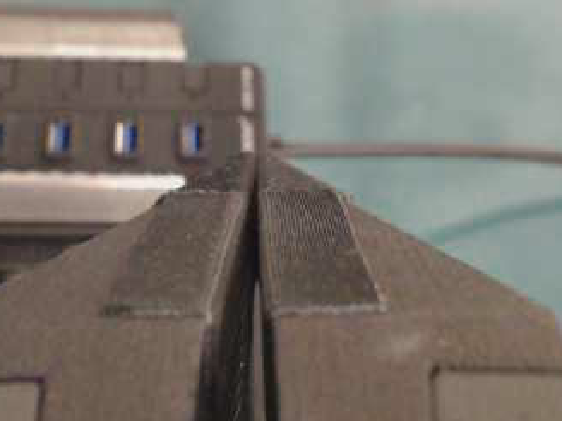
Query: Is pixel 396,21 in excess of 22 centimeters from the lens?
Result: Yes
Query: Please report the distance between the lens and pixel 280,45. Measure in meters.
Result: 0.437 meters
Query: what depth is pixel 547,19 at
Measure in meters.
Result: 0.458 meters
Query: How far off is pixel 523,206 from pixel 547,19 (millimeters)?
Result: 96 millimeters
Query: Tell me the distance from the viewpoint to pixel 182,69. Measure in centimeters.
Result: 35.8 centimeters
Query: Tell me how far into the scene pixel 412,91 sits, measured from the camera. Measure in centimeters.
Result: 43.2 centimeters
